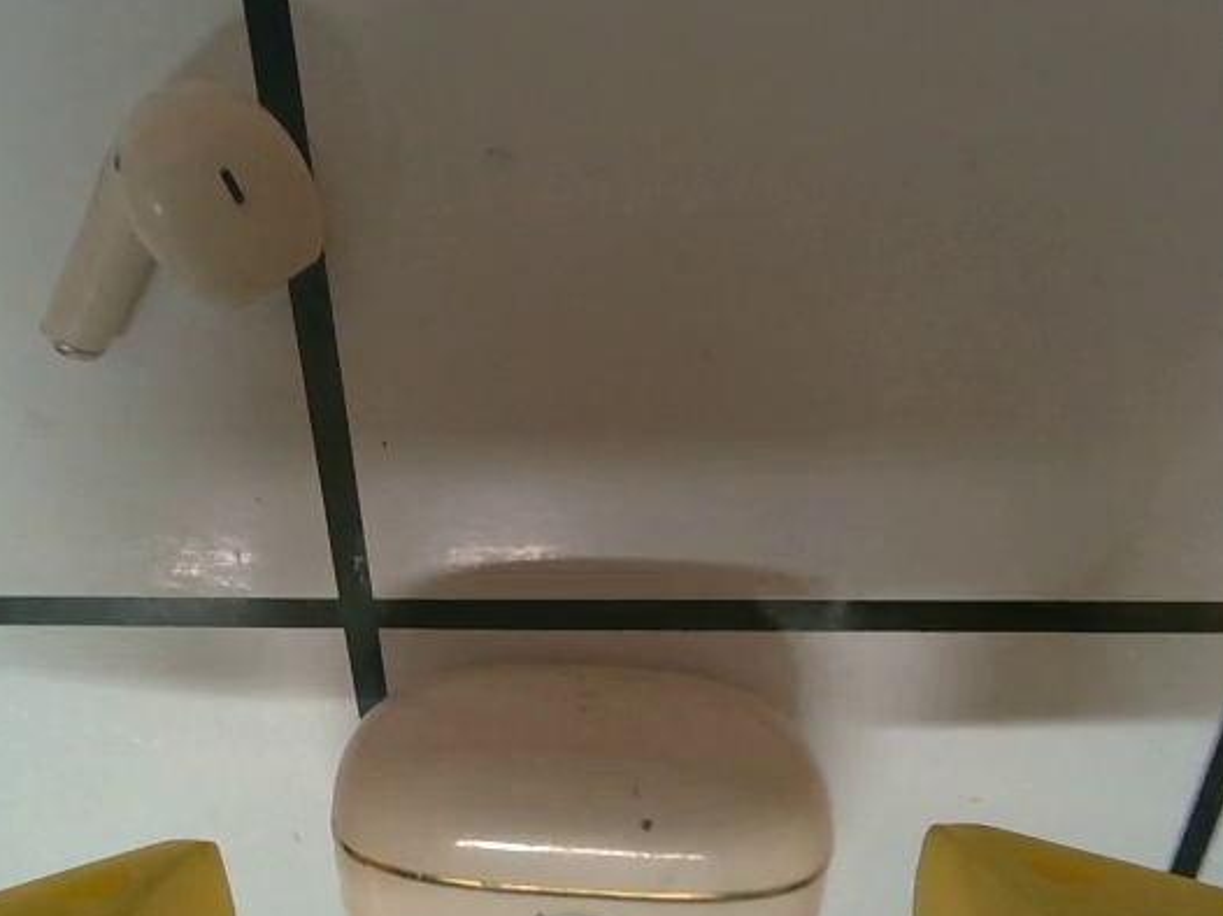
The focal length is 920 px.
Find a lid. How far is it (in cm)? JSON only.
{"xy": [561, 779], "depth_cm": 9.0}
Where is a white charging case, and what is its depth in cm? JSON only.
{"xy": [582, 847], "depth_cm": 8.8}
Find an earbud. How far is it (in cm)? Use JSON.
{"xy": [205, 196], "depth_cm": 7.4}
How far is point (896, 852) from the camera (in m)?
0.12
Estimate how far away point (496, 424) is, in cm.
9.3
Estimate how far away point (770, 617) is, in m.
0.10
